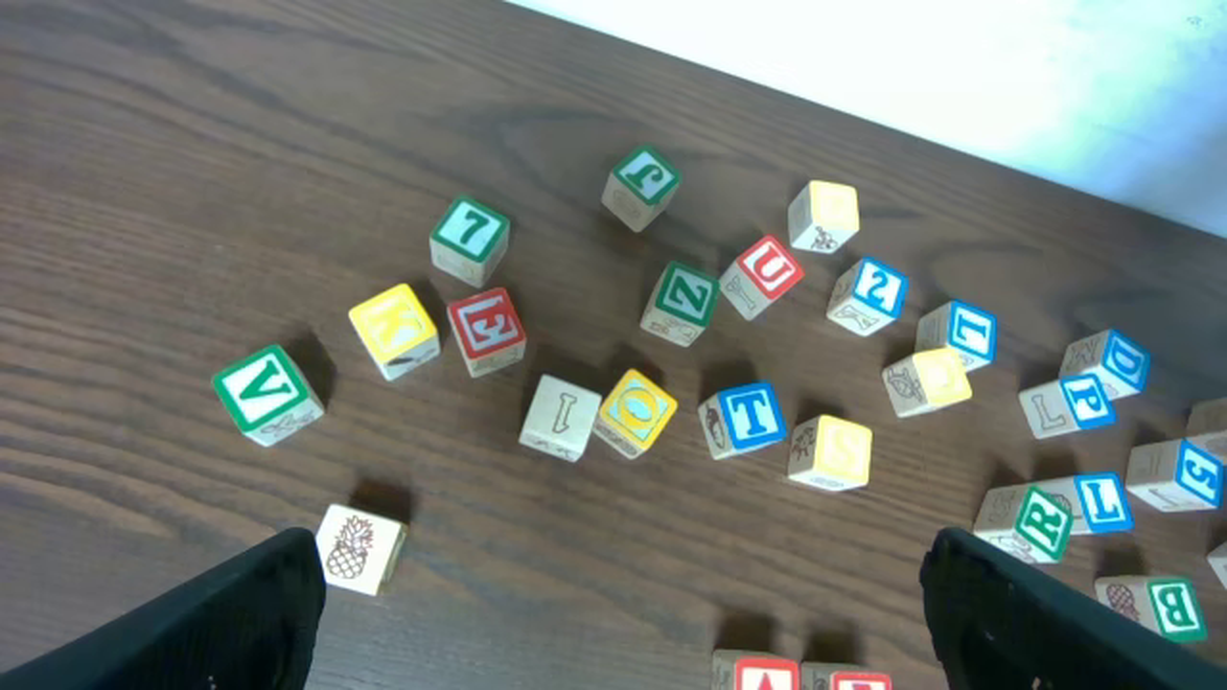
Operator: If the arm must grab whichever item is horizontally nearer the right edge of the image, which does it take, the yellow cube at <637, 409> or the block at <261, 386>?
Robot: The yellow cube.
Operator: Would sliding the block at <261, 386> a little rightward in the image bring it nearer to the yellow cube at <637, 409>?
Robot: Yes.
